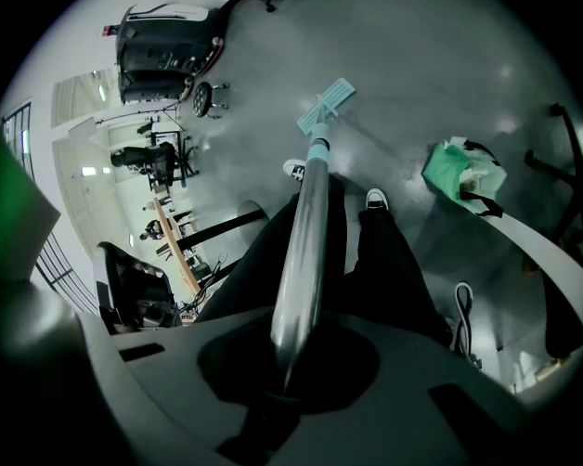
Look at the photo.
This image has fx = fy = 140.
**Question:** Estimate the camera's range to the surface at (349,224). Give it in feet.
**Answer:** About 2.6 ft.

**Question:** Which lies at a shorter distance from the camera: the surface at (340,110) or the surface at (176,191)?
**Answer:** The surface at (340,110).

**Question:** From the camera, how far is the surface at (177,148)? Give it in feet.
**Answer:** About 6.8 ft.

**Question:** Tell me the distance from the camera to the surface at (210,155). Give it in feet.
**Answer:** About 4.8 ft.

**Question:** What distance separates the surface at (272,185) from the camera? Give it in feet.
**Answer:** About 3.4 ft.

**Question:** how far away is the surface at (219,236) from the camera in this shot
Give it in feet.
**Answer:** About 7.2 ft.

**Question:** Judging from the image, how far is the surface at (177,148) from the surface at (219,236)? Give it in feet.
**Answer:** About 6.6 ft.

